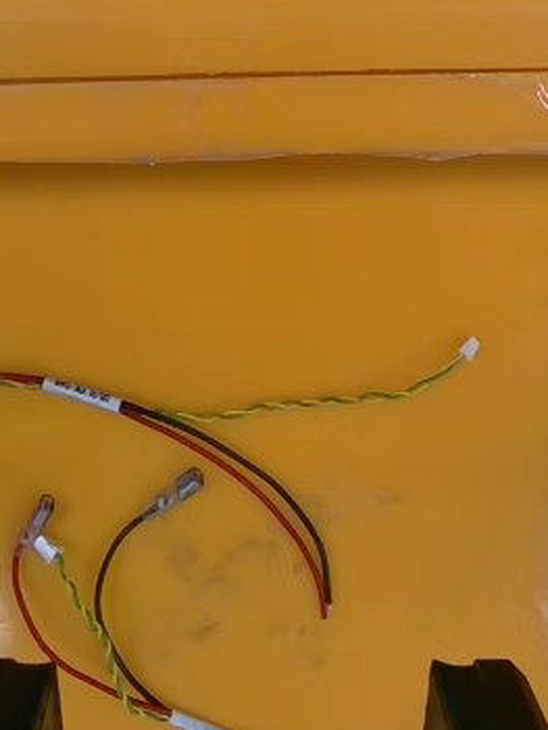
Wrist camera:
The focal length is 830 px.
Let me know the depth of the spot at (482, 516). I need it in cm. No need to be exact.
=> 26 cm
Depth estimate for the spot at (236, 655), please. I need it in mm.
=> 279 mm
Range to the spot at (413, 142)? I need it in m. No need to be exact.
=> 0.16 m
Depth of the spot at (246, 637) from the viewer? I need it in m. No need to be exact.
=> 0.28 m
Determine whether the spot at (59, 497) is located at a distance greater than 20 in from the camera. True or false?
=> false
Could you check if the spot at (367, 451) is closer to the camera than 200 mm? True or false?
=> false
